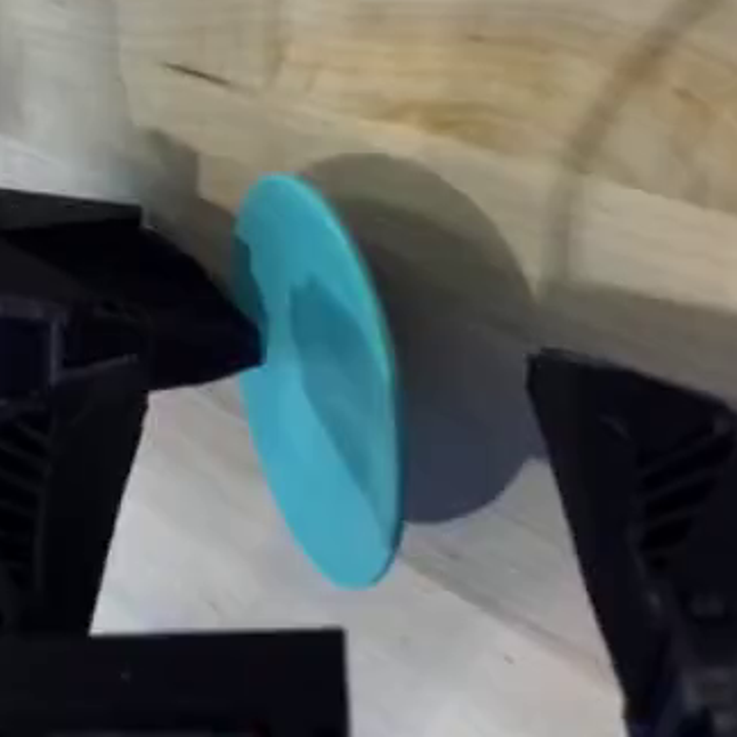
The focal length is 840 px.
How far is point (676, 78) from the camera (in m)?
0.18
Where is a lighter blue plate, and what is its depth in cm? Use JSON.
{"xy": [318, 391], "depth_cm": 23.4}
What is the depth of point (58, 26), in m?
0.30
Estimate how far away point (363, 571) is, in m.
0.21
